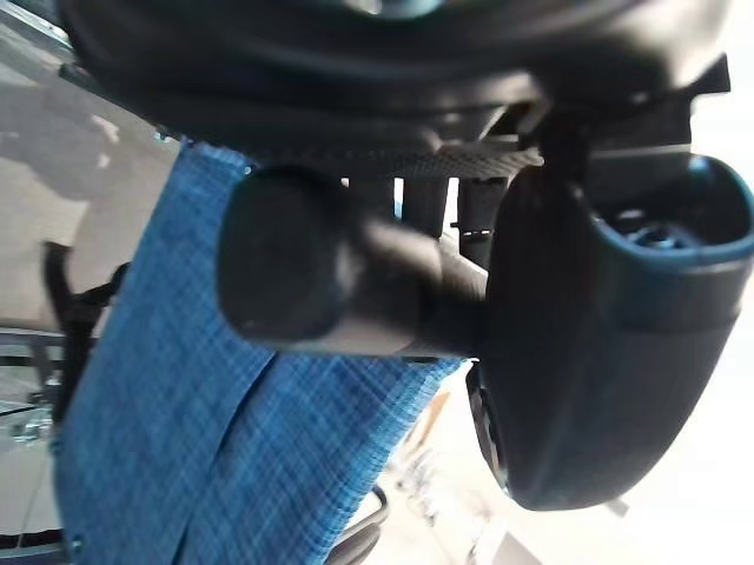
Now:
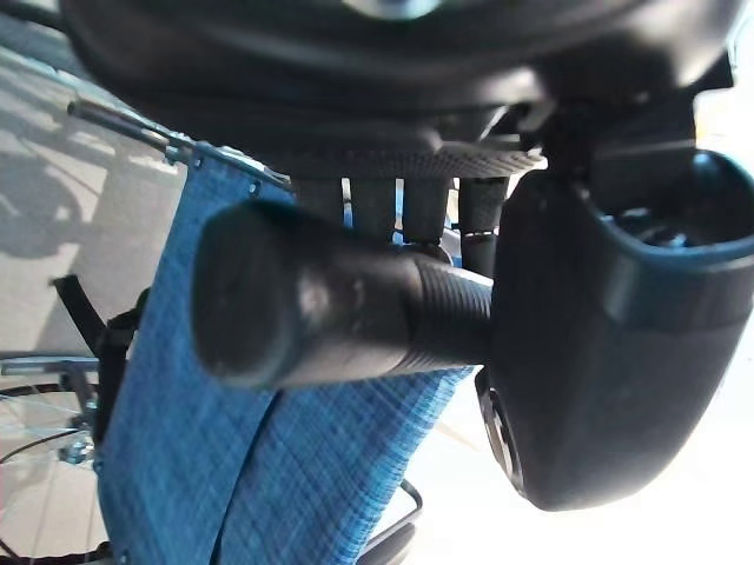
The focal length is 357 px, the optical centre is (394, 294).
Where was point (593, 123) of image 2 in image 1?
on the gripper
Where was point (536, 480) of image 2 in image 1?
on the gripper
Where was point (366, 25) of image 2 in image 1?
on the gripper
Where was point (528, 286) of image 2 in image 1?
on the gripper
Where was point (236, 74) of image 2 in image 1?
on the gripper
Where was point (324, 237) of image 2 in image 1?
on the gripper
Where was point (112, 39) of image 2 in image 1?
on the gripper
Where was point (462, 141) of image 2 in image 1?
on the gripper
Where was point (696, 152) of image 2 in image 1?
on the gripper
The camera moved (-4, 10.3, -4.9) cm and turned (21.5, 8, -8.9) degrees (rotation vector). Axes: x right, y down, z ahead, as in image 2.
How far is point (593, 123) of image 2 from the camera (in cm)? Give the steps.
In image 1: it moves with the camera, so can't triangulate
Depth ≈ 5.6 cm
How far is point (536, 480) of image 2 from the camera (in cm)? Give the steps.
In image 1: it moves with the camera, so can't triangulate
Depth ≈ 8.3 cm
